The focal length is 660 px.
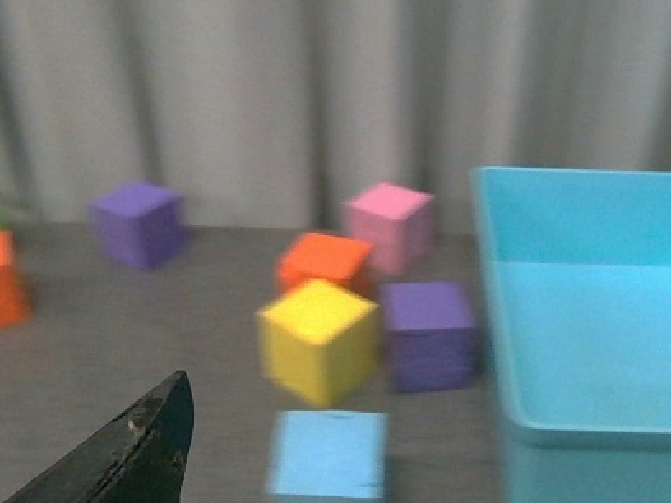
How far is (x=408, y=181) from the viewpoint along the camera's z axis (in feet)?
2.261

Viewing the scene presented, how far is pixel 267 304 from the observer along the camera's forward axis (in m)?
0.549

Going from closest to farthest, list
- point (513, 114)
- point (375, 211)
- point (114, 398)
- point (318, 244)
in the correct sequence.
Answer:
point (114, 398)
point (318, 244)
point (375, 211)
point (513, 114)

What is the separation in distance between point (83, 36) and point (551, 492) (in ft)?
1.778

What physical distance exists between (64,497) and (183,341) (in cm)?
43.4

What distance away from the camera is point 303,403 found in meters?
0.459

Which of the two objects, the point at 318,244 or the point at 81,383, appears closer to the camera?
the point at 81,383

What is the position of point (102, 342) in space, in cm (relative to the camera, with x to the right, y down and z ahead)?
(-16.8, 6.6, 49.3)

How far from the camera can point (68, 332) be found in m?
0.498

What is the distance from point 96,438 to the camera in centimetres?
8.7

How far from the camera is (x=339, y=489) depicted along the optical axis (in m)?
0.345

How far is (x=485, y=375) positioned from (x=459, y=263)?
15.0 centimetres

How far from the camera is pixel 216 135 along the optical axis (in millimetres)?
674

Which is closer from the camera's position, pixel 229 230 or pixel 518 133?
pixel 229 230

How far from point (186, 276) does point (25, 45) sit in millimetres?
264

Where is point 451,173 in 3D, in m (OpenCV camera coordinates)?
(0.127, -0.085, 0.708)

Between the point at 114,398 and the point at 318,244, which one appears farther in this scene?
the point at 318,244

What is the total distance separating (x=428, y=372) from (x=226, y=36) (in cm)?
36.5

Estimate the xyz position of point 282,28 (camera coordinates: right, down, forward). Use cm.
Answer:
(-4.9, -20.9, 61.8)

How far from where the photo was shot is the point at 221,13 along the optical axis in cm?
60.8

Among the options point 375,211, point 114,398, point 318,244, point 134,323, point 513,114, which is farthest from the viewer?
point 513,114

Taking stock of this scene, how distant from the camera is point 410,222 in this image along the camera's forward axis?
0.606m

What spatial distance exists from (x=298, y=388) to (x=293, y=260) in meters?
0.118
